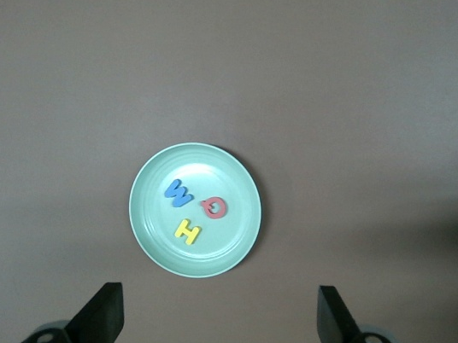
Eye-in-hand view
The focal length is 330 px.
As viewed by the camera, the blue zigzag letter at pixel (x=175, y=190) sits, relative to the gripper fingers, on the left.
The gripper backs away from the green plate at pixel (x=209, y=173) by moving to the right.
